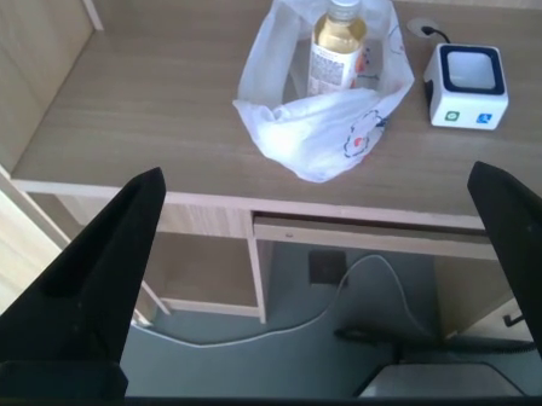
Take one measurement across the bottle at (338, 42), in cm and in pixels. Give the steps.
True span ≈ 6.4 cm
Edges: (312, 41), (364, 44)
Apparent span = √((364 − 312)² + (44 − 41)²) = 52 px
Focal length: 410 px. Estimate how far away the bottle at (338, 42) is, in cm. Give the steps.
Distance = focal length × true span ÷ apparent span = 410 × 6.4 ÷ 52 = 50.5 cm
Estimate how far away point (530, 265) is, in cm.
9.8
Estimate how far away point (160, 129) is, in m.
0.59
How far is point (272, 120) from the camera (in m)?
0.46
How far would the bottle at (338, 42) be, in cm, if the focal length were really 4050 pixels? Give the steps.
Distance = focal length × true span ÷ apparent span = 4050 × 6.4 ÷ 52 = 498.5 cm
